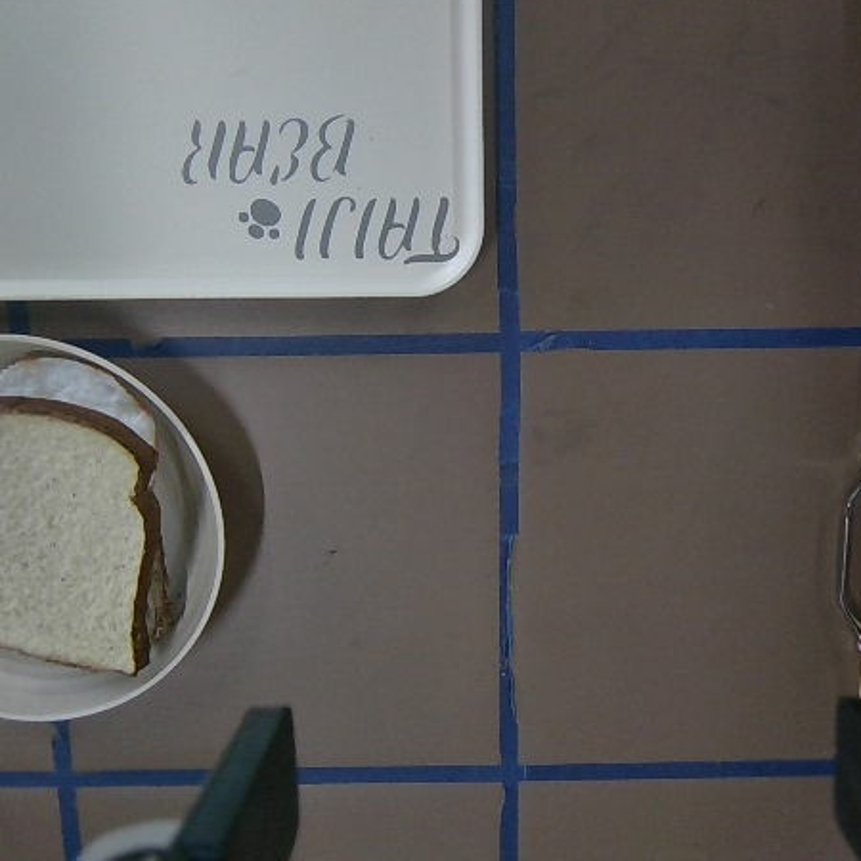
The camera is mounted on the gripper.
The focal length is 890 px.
Q1. Distance, please: fingertips to the bread located at (44, 544). Give it in centimeters. Digits only.
A1. 34.5

Q2. Suppose you drive the end effector forward by 61 cm. Would you still come up short of the plate located at (2, 684)? Write 1 for yes and 0 for no.
A2. 0

Q3. Which way is the plate located at (2, 684) from the fingertips, left or right, and how far? Give it in centimeters. Digits only. Count left as positive.
A3. 26.8

